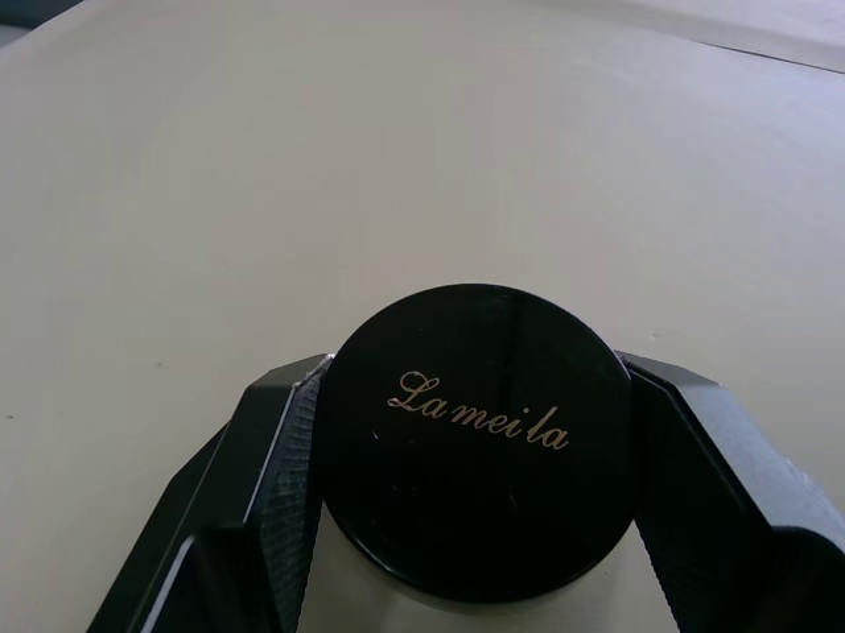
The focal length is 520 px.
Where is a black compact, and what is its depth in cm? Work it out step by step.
Location: (473, 460)
Endpoints: (473, 285), (473, 602)
Span in pixels = 602 - 285 = 317 px
Real span: about 4.8 cm
Distance from the camera = focal length * real span / span in pixels = 520 * 4.8 / 317 = 7.9 cm
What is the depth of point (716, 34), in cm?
20.5
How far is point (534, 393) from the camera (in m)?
0.080
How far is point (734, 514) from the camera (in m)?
0.058
